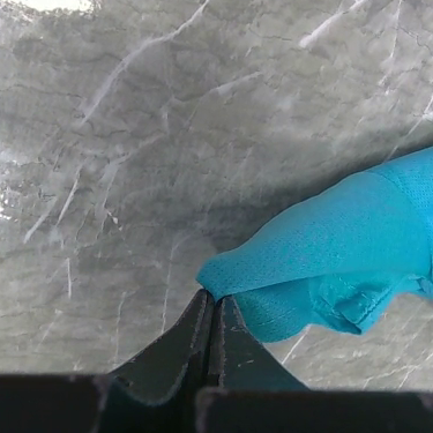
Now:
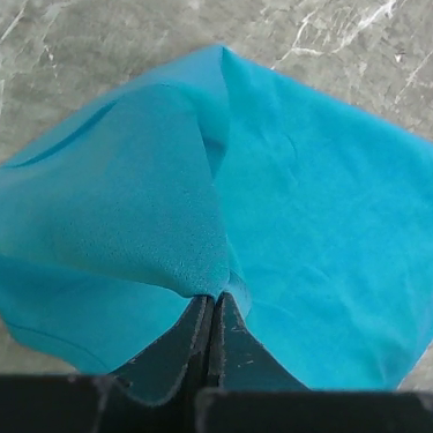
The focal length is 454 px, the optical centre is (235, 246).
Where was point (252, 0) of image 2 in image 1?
[366, 72]
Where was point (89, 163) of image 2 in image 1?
hidden
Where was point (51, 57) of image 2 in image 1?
[115, 220]
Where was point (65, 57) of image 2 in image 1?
[131, 215]
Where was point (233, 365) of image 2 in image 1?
on the gripper
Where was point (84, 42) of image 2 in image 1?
[151, 192]
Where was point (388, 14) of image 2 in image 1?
out of view
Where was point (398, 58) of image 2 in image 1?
out of view
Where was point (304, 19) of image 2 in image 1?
out of view
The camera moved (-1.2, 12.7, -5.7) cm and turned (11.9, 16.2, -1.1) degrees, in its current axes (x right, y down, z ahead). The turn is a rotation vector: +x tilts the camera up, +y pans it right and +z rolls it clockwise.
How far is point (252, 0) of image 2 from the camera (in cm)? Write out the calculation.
Same point in image 1: (366, 72)
Lens distortion: small
Corrected for the turn = (366, 72) rotated by (-11.9, -16.2, 1.1) degrees = (233, 180)
Shift in y = 180 - 0 = 180 px
Pixels from centre = 180 - 246 = -66 px
Depth = (focal length * move down - pixels from centre * move ahead) / shift = (454 * 12.7 - (-66) * (-5.7)) / 180 = (5765.8 - 376.2) / 180 = 5389.6 / 180 = 29.9 cm
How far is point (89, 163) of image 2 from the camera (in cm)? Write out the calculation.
Same point in image 1: hidden, so can't triangulate
Depth by eye ~ 20.9 cm
